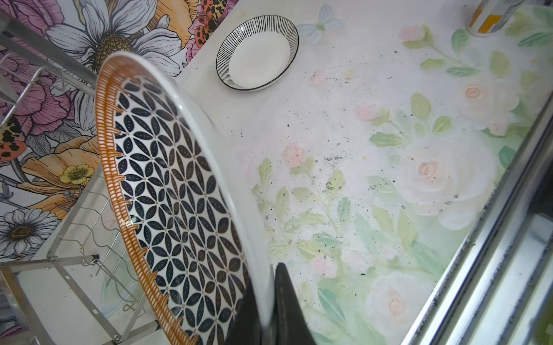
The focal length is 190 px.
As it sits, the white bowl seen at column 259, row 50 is 3 cm tall.
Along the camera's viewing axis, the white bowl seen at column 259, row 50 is 49 cm out.
